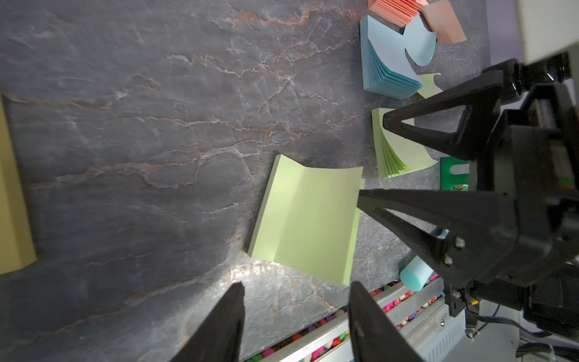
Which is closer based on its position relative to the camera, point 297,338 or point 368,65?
point 297,338

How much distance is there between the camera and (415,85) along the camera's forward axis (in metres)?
0.239

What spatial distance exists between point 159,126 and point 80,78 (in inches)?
1.61

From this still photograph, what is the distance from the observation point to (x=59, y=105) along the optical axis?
0.104m

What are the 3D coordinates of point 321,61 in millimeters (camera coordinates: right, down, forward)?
(29, -108, 201)

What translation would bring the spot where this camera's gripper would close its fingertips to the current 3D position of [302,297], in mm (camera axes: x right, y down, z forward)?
(9, 47, 82)

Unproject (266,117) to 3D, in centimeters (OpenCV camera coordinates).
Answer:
(-2.1, -4.6, 16.6)

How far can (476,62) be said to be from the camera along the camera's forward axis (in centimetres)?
45.1

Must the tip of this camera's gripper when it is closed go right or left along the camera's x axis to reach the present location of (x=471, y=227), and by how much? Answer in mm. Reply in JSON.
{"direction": "right", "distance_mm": 73}

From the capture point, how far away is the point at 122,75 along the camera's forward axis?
11.8cm

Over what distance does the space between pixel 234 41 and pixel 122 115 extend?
0.091m

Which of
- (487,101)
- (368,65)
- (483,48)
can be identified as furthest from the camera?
(483,48)

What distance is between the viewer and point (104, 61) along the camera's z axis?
0.375 feet

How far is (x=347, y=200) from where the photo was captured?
13.9 centimetres

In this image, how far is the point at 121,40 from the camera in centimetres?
11.9

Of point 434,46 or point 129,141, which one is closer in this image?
point 129,141

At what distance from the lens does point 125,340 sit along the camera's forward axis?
113 mm

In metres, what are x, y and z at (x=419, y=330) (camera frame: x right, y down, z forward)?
(0.171, 0.191, 0.272)

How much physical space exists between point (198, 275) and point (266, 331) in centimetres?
7.1

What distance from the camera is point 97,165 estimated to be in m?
0.110

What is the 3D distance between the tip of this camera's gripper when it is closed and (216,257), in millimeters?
69

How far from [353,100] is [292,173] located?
11.5cm

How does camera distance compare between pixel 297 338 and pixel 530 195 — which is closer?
pixel 530 195

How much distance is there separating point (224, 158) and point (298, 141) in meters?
0.068

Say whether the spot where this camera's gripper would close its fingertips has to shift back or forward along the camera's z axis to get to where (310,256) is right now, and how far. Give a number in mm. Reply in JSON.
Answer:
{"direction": "forward", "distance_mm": 46}

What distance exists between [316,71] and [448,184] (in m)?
0.273

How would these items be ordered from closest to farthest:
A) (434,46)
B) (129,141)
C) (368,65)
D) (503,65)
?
(129,141) < (368,65) < (434,46) < (503,65)
